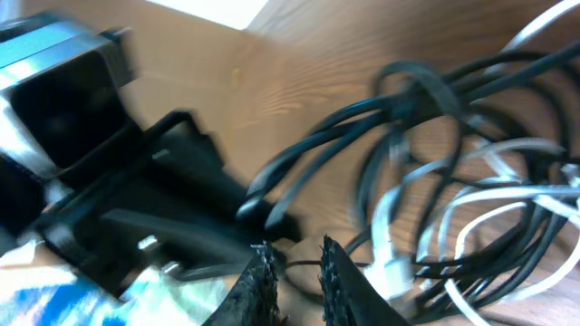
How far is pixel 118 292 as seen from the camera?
0.15 metres

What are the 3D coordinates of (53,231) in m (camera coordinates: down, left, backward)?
(0.029, 0.098, -0.122)

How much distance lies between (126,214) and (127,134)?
1.70 inches

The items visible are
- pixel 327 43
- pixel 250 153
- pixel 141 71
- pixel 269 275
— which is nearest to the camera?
pixel 269 275

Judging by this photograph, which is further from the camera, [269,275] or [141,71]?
[141,71]

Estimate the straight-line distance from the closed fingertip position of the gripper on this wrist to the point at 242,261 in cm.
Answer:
3.0

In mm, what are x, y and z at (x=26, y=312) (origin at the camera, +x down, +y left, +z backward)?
(386, 666, -746)

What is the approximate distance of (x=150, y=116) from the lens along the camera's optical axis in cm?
87.4

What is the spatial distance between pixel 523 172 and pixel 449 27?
0.15 metres

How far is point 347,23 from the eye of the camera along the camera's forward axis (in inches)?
16.90

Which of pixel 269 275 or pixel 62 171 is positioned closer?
pixel 269 275

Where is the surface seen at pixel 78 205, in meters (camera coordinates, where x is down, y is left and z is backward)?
(0.019, 0.091, -0.127)

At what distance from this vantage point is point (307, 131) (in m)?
0.50

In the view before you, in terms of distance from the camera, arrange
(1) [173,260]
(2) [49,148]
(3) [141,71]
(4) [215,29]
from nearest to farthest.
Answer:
(2) [49,148] < (1) [173,260] < (3) [141,71] < (4) [215,29]

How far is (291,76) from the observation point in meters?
0.59

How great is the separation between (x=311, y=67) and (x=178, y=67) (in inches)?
22.00

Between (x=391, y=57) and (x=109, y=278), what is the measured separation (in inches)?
13.25

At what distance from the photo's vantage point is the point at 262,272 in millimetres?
80

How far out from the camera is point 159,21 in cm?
88.2

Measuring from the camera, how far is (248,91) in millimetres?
833

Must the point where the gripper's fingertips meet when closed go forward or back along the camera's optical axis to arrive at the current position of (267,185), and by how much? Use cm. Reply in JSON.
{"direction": "forward", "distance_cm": 3.3}

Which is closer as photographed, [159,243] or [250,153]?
[159,243]

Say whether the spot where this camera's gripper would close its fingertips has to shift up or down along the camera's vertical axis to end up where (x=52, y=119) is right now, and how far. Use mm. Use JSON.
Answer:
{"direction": "up", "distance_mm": 51}

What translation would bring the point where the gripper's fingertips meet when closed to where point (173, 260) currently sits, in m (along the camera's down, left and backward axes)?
(0.012, 0.053, -0.043)

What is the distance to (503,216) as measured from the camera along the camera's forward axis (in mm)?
214

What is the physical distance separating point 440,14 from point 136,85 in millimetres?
828

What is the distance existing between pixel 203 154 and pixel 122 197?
0.137 feet
